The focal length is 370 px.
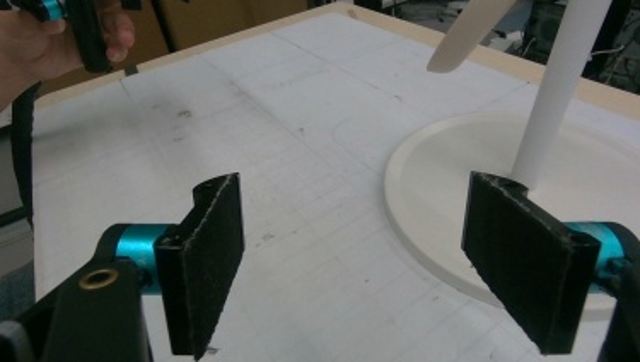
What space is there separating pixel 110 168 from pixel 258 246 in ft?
0.686

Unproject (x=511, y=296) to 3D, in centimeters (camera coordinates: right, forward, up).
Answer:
(4.3, 8.3, -2.6)

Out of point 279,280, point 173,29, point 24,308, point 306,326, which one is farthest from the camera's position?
point 173,29

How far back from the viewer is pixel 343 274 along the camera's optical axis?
25.2 centimetres

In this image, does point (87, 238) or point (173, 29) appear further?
point (173, 29)

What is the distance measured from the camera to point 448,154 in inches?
12.57

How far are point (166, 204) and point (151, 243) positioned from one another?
0.274 metres

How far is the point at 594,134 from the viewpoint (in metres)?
0.317

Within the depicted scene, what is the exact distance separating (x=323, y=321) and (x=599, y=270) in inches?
7.07

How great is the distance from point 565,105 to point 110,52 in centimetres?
37.1

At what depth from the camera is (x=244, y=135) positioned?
400mm

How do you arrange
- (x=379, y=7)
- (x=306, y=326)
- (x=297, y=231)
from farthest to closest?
(x=379, y=7)
(x=297, y=231)
(x=306, y=326)

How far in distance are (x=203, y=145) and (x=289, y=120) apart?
0.316ft

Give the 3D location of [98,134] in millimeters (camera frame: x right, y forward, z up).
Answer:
(-265, 438, 56)

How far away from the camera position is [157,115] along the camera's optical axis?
1.496ft

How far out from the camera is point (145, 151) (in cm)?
39.8

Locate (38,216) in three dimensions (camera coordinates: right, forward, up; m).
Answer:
(-0.258, 0.334, -0.032)

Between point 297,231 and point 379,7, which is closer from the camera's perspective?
point 297,231

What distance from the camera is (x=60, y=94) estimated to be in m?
0.549

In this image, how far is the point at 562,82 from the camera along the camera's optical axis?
0.725 feet

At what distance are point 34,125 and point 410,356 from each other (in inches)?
20.77

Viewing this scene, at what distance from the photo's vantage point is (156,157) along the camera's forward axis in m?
0.386

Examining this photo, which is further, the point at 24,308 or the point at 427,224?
the point at 24,308
